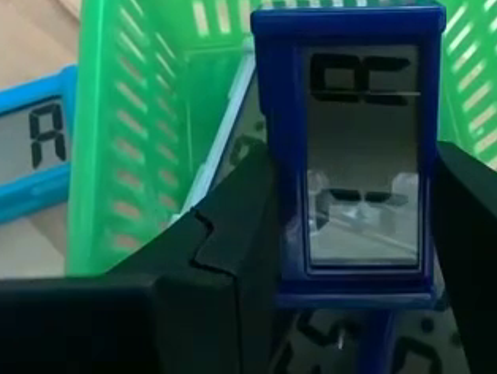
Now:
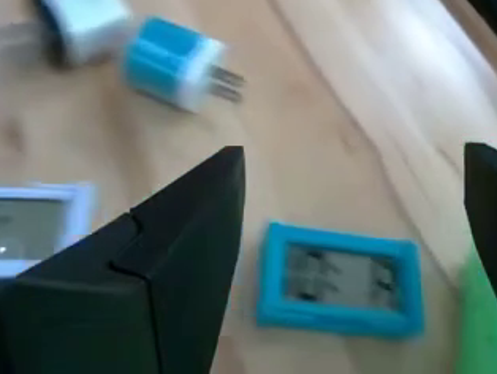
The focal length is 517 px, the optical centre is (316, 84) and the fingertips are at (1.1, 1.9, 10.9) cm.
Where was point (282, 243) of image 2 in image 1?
out of view
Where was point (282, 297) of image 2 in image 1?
out of view
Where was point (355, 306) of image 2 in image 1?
[11, 181]
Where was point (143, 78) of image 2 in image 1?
out of view
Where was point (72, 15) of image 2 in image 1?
out of view
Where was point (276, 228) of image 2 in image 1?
out of view
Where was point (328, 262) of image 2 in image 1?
out of view
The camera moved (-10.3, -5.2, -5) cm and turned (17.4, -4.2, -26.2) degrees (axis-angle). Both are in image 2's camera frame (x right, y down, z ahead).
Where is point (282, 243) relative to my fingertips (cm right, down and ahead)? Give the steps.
Match in image 1: out of view, so can't triangulate
Estimated depth: about 19.6 cm
Right of the camera = (x - centre x) * depth / focal length = (282 - 316) * 19.6 / 517 = -1.3 cm
Down from the camera = (y - centre y) * depth / focal length = (243 - 84) * 19.6 / 517 = 6.0 cm
From the fingertips = (right, down, depth) - fingertips = (-1.3, 6.0, 19.6) - (1.1, 1.9, 10.9) = (-2.4, 4.1, 8.7) cm
Between the fingers? no
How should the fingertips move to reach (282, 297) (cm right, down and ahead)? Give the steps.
Match in image 1: out of view, so can't triangulate
Estimated depth: about 18.7 cm
Right of the camera = (x - centre x) * depth / focal length = (282 - 316) * 18.7 / 517 = -1.2 cm
Down from the camera = (y - centre y) * depth / focal length = (297 - 84) * 18.7 / 517 = 7.7 cm
From the fingertips = (right, down, depth) - fingertips = (-1.2, 7.7, 18.7) - (1.1, 1.9, 10.9) = (-2.3, 5.8, 7.8) cm
Between the fingers? no
